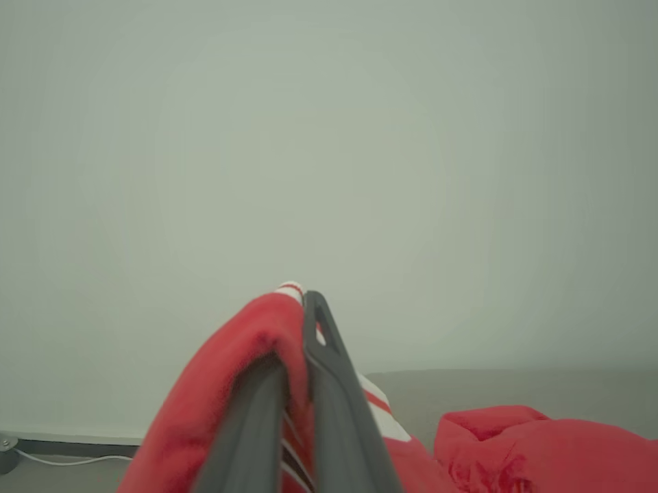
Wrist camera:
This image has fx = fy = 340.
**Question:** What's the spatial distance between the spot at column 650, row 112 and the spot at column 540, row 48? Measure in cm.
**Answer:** 23.4 centimeters.

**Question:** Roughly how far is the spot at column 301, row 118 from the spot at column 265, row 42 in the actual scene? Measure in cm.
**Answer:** 13.4 centimeters.

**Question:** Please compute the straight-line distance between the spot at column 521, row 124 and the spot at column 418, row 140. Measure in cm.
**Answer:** 17.6 centimeters.

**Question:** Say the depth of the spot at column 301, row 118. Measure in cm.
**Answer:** 61.1 centimeters.

